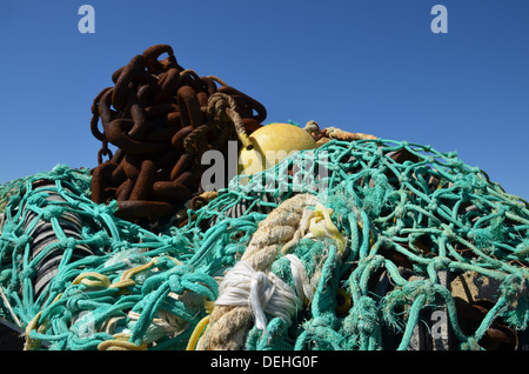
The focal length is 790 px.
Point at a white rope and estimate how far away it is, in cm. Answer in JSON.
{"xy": [258, 294], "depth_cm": 172.7}
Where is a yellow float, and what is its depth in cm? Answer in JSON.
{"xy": [273, 146], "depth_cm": 261.5}
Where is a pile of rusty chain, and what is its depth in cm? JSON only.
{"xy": [163, 132], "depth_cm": 282.6}
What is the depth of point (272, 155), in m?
2.597
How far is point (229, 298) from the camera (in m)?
1.723
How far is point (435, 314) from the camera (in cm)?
171.6
